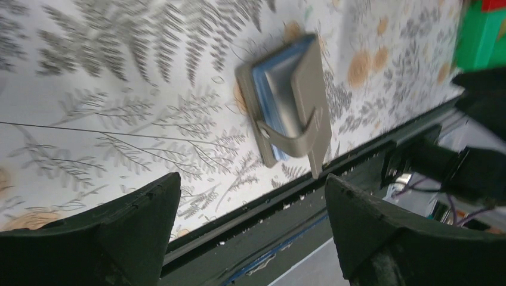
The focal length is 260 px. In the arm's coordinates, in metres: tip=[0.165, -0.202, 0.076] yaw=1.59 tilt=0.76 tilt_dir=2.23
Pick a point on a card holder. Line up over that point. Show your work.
Card holder: at (281, 83)
Spot straight below the gripper: (198, 140)
Error right in the image ≈ 0.067 m
Error up in the image ≈ 0.037 m
Image right, in the arm's axes = (cos(yaw), sin(yaw)) = (cos(1.59), sin(1.59)) = (-0.019, 1.000)
Image up, in the arm's axes = (-sin(yaw), cos(yaw)) = (-1.000, -0.019)
Move = error right × image right + error up × image up = 0.067 × (-0.019, 1.000) + 0.037 × (-1.000, -0.019) = (-0.038, 0.066) m
New position = tip + move = (0.165, -0.202) + (-0.038, 0.066) = (0.127, -0.136) m
Length of the move = √((-0.038)² + 0.066²) = 0.076 m
Already lined up (within 0.02 m)? 0.076 ≥ 0.02, so no
